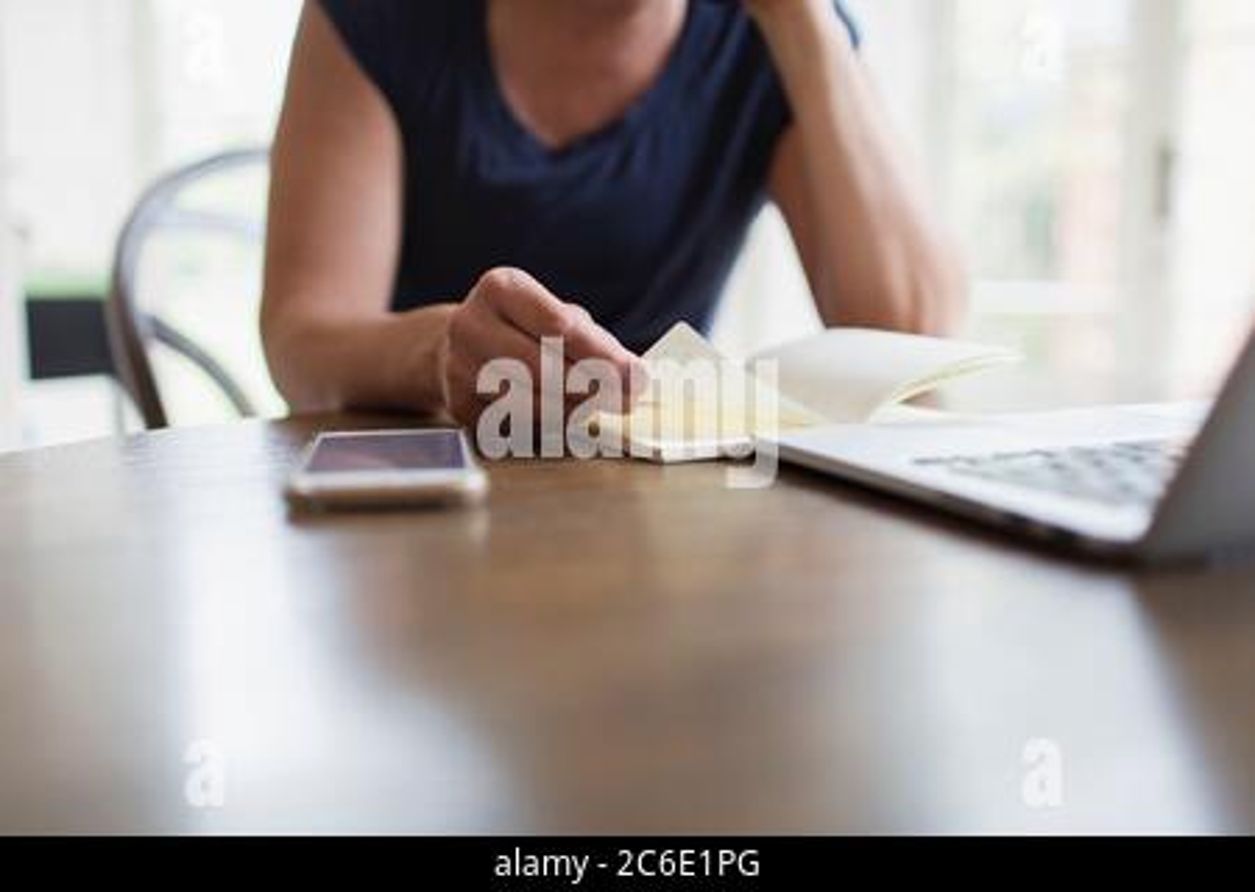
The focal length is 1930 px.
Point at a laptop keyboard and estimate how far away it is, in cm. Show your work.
Pixel: (1080, 469)
Edge pixels: (918, 464), (1178, 469)
Apparent span = sqrt((1178 - 918)^2 + (469 - 464)^2) = 260 px
Physical span ≈ 15.3 cm
Distance from the camera = focal length * physical span / apparent span = 1930 * 15.3 / 260 = 113.6 cm
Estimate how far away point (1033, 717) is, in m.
0.845
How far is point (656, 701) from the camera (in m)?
0.859
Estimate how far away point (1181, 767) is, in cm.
81.0
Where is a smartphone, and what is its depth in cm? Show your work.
Pixel: (389, 469)
Edge pixels: (288, 480), (481, 469)
Apparent span = sqrt((481 - 288)^2 + (480 - 469)^2) = 193 px
Physical span ≈ 11.8 cm
Distance from the camera = focal length * physical span / apparent span = 1930 * 11.8 / 193 = 118.0 cm
